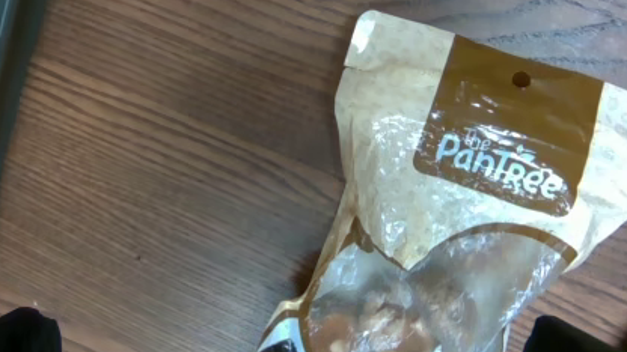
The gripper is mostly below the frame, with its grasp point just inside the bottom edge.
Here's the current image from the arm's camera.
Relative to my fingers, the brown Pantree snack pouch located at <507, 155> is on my right.
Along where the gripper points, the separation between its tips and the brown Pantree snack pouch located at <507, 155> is 122 mm.
